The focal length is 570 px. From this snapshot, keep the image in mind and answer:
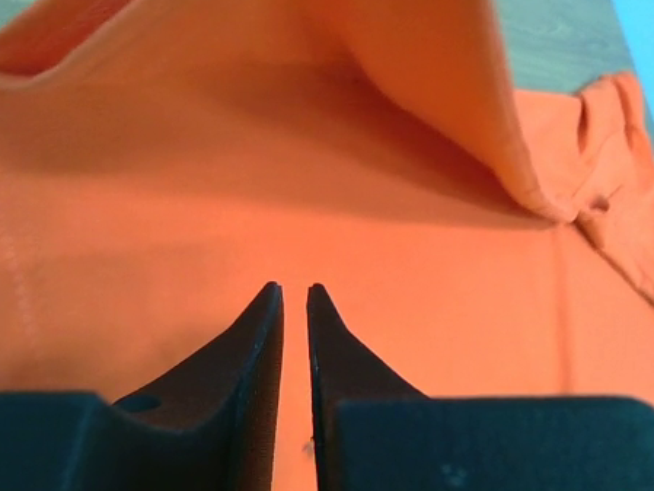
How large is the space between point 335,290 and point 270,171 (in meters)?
0.057

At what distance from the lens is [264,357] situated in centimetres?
11.3

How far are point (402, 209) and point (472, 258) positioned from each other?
5.9 cm

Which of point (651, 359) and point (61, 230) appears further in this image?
point (651, 359)

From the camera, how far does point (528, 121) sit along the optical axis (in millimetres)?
415

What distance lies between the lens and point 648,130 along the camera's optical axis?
2.094ft

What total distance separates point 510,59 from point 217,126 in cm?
29.6

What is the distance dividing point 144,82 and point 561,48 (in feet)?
1.429

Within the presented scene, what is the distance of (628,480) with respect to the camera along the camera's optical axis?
3.1 centimetres

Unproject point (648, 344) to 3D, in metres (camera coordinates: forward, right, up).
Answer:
(0.456, 0.256, -0.079)

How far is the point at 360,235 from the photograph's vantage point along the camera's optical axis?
26.3cm

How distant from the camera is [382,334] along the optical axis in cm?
25.6

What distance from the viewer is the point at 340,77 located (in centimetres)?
27.5

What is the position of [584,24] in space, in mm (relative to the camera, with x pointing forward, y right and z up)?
(582, 266, 229)

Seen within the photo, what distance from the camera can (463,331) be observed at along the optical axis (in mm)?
297

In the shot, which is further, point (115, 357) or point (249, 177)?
point (249, 177)

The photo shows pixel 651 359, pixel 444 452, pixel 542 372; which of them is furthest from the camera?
pixel 651 359

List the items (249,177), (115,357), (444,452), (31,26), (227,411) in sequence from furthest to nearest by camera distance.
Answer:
(249,177)
(115,357)
(31,26)
(227,411)
(444,452)

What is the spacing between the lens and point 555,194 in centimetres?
40.2

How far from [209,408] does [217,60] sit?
0.174m

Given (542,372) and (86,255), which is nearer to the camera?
(86,255)

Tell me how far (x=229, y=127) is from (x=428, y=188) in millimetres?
127

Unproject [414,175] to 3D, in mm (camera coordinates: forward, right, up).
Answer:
(303, 46, 37)
